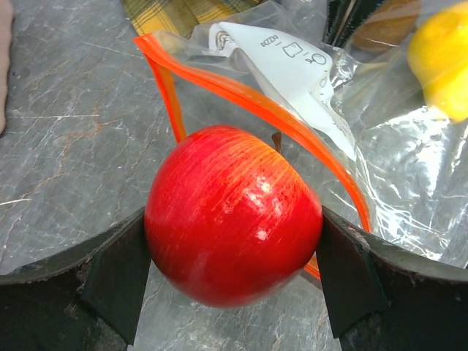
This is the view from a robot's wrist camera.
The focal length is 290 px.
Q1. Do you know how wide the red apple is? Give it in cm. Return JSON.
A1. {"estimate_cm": 7.1}

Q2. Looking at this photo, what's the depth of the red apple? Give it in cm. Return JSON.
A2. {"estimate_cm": 10.1}

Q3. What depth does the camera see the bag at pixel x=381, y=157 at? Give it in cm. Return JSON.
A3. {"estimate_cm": 23.2}

